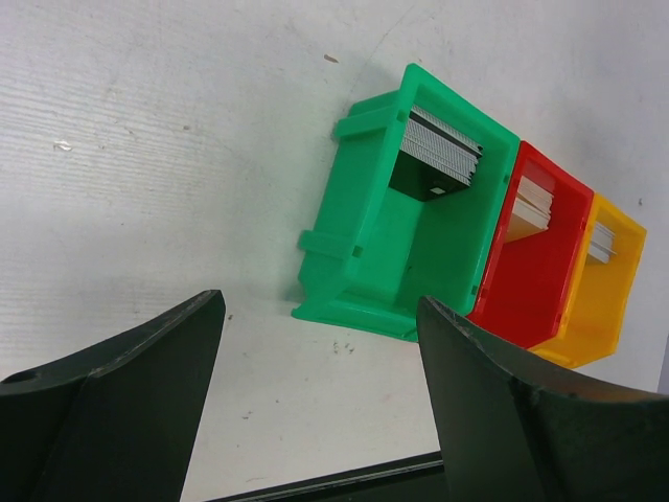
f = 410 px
> Measure the sideways offset of the green box near (384, 248) from the jaws. (in centimeters) Number only. Use signs: + is right.
4.8
> Looking at the gripper, is the red box near (524, 290) off to its left or its right?
right
> What is the projected distance from the fingertips to the green box near (384, 248) along the approach direction, in centimeters? Number only.
15.2
> How much more forward travel do the fingers need to be level with the red box near (524, 290), in centimeters? Number only.
15.1
